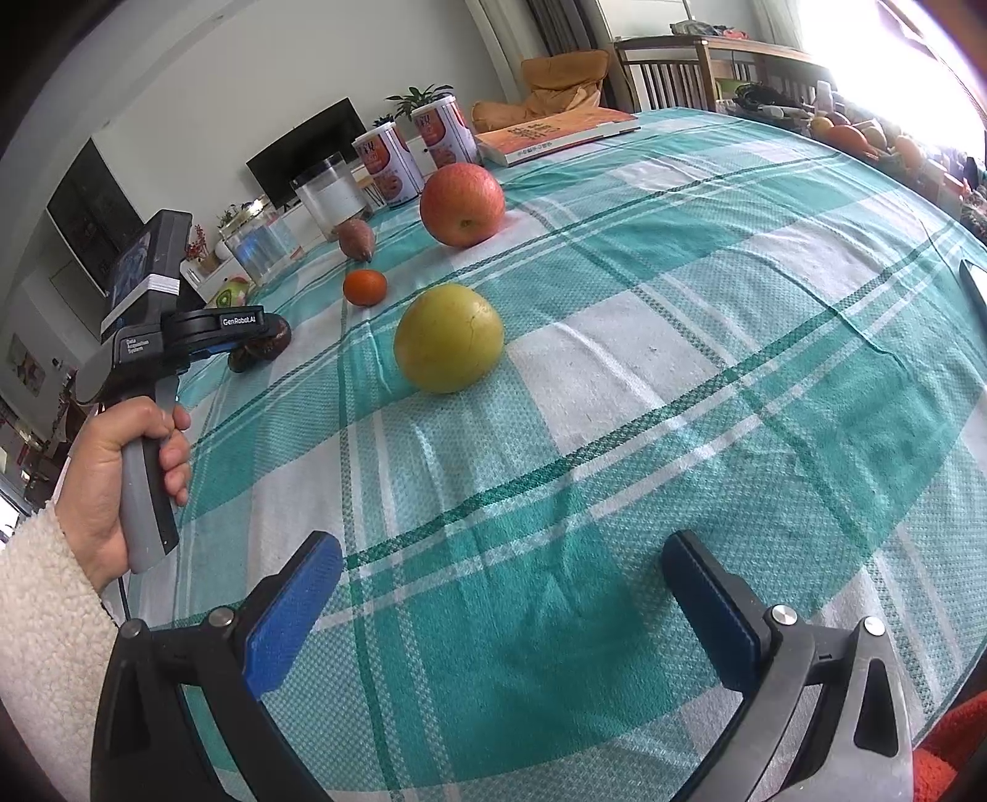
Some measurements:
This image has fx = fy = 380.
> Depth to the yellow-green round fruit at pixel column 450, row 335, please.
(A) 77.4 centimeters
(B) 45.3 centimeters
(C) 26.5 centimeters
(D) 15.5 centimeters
(D) 15.5 centimeters
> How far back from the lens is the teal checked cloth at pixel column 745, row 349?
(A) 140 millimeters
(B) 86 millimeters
(A) 140 millimeters
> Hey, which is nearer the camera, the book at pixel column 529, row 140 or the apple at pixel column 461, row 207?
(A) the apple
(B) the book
(A) the apple
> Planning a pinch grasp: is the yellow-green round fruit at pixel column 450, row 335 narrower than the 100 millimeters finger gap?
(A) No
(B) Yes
(B) Yes
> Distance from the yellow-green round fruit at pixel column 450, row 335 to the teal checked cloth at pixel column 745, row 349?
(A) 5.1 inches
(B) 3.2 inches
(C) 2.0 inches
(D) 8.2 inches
(A) 5.1 inches
